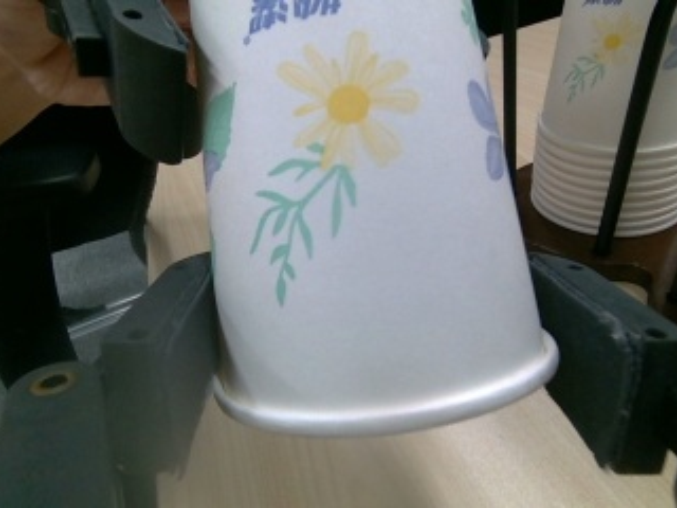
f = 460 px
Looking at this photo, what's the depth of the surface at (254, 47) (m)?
roughly 0.063 m
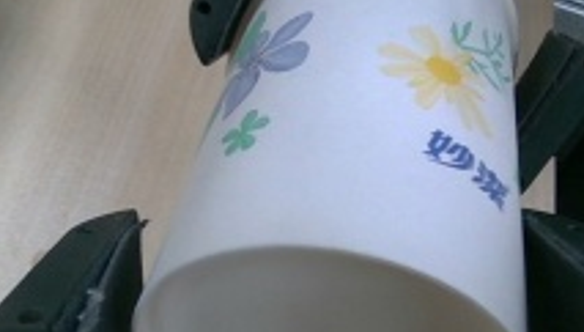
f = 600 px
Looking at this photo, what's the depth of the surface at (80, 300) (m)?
roughly 0.067 m
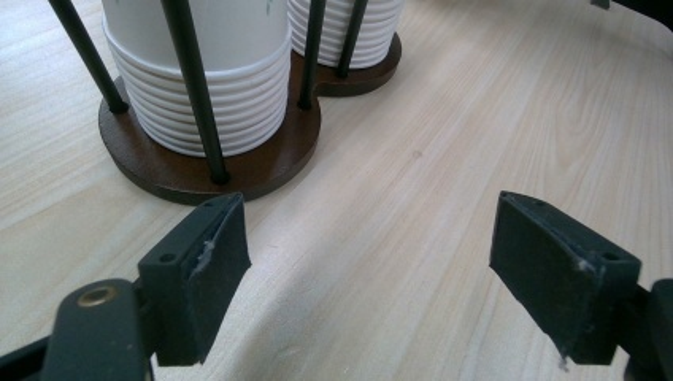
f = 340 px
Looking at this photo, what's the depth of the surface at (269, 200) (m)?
roughly 0.163 m
